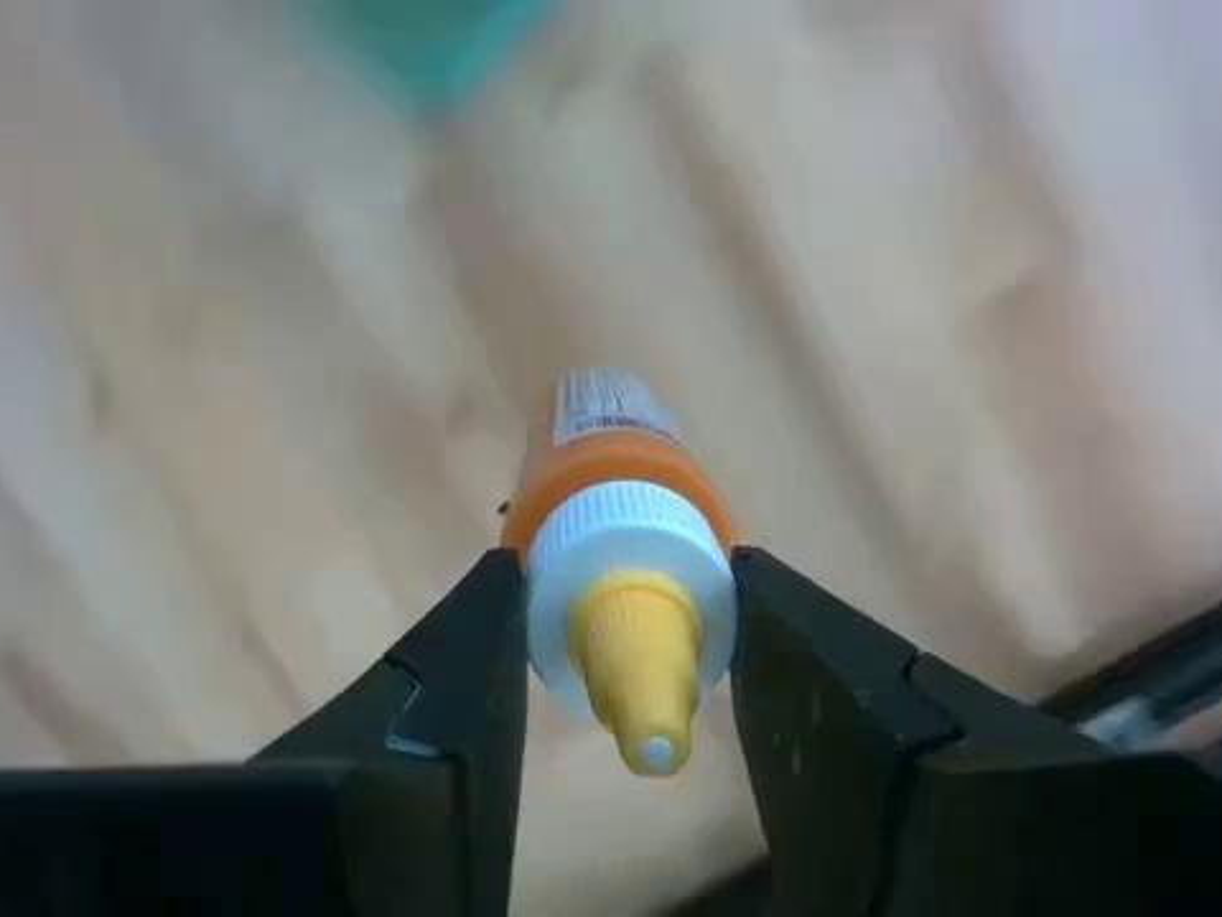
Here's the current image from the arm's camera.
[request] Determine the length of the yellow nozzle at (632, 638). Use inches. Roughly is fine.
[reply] 1 inch
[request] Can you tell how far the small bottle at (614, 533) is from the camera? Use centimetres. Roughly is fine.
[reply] 10 centimetres
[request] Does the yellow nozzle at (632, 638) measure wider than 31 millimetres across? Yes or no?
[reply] No
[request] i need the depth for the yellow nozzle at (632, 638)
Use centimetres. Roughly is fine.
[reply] 9 centimetres
